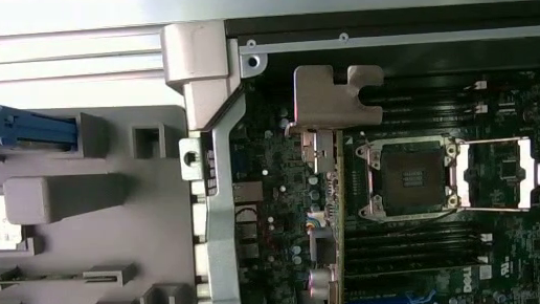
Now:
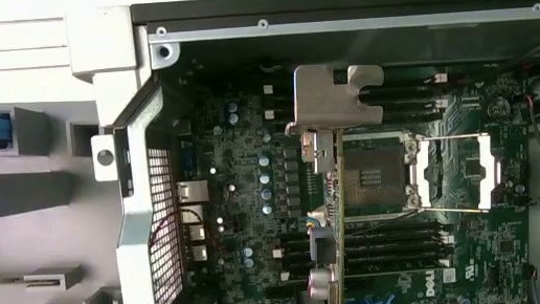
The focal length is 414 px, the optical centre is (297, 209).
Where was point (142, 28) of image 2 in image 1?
[234, 41]
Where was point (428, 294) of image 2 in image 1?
[465, 289]
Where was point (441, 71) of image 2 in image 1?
[480, 79]
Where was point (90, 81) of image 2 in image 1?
[180, 88]
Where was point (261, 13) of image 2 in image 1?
[342, 27]
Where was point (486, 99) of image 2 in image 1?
[521, 104]
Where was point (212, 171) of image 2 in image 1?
[264, 173]
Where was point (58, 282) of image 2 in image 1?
[115, 278]
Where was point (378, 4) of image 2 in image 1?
[448, 20]
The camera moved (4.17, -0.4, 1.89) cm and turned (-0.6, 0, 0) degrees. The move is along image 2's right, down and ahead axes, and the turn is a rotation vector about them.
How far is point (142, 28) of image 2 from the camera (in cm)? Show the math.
Same point in image 1: (234, 41)
Lens distortion: small
Corrected for the turn = (234, 41) rotated by (0.6, 0, 0) degrees = (234, 36)
Shift in x = 234 - 142 = 92 px
Pixels from centre = 234 - 297 = -63 px
Depth = (focal length × move right - pixels from centre × move ahead) / shift = (414 × 4.17 - (-63) × 1.89) / 92 = (1726.38 - (-119.07)) / 92 = 1845.45 / 92 = 20.1 cm
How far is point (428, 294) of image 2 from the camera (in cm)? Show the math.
Same point in image 1: (465, 289)
Lens distortion: small
Corrected for the turn = (465, 289) rotated by (0.6, 0, 0) degrees = (465, 285)
Shift in x = 465 - 428 = 37 px
Pixels from centre = 465 - 297 = 168 px
Depth = (focal length × move right - pixels from centre × move ahead) / shift = (414 × 4.17 - 168 × 1.89) / 37 = (1726.38 - 317.52) / 37 = 1408.86 / 37 = 38.1 cm
